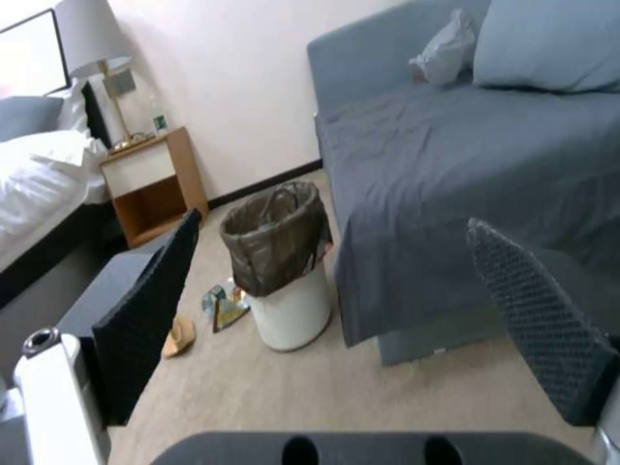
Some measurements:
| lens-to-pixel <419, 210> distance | 20.4 inches |
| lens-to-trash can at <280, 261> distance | 27.6 inches |
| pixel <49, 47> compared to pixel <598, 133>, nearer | Pixel <598, 133> |
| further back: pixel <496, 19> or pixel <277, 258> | Pixel <496, 19> |
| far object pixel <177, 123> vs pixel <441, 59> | Pixel <177, 123> |
